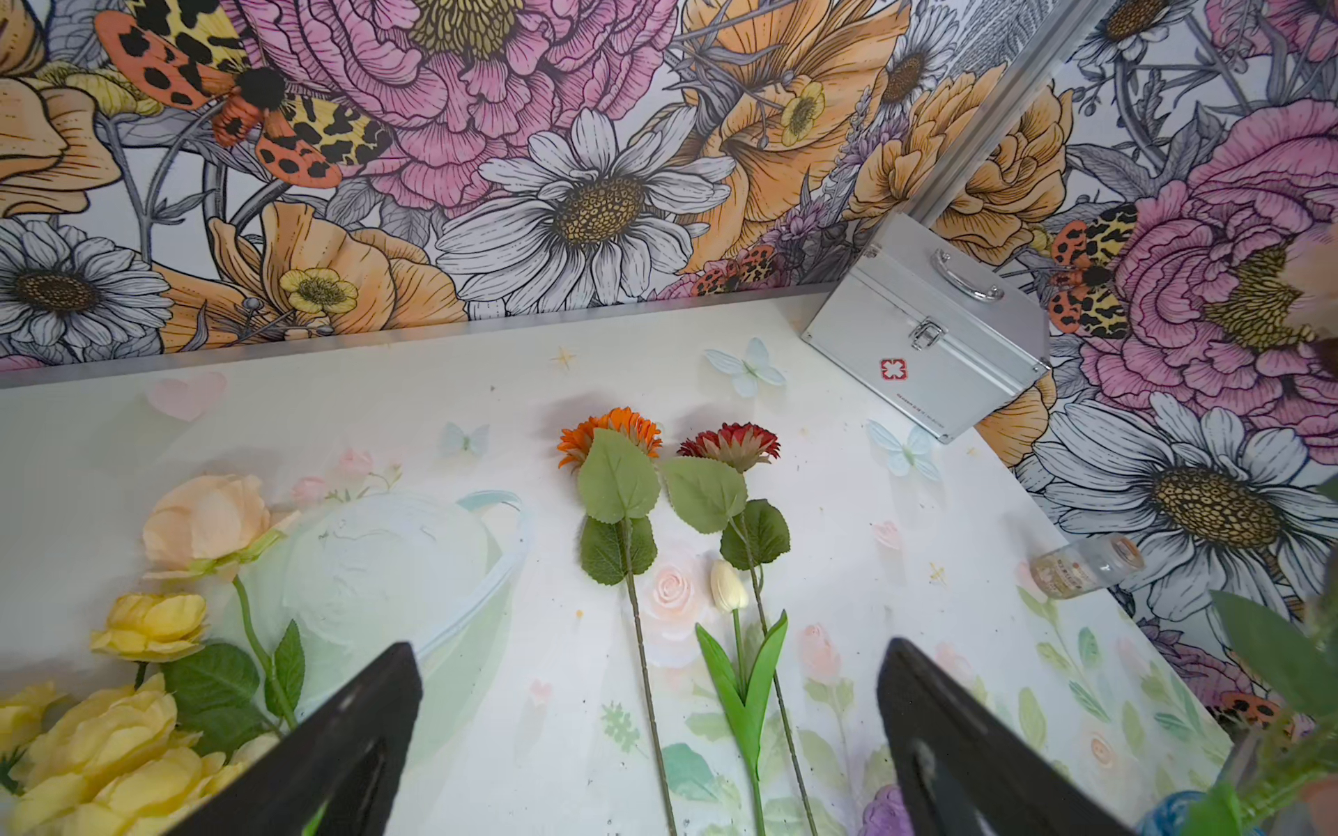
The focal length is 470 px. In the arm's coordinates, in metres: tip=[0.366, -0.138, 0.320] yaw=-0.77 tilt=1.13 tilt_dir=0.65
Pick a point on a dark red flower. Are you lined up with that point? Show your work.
Dark red flower: at (741, 445)
Going straight down, the gripper lands at: (523, 748)
Offset right in the picture ≈ 0.172 m
Offset up in the picture ≈ 0.236 m
Picture right, in the arm's axes = (cos(yaw), sin(yaw)) = (cos(-0.77), sin(-0.77)) = (0.718, -0.696)
Picture up, in the arm's axes = (-sin(yaw), cos(yaw)) = (0.696, 0.718)
Move = offset right × picture right + offset up × picture up = 0.172 × (0.718, -0.696) + 0.236 × (0.696, 0.718) = (0.288, 0.050) m
New position = tip + move = (0.366, -0.138) + (0.288, 0.050) = (0.654, -0.088) m
Distance to move = √(0.288² + 0.050²) = 0.292 m
Lined up (within 0.02 m)? 0.292 ≥ 0.02, so no
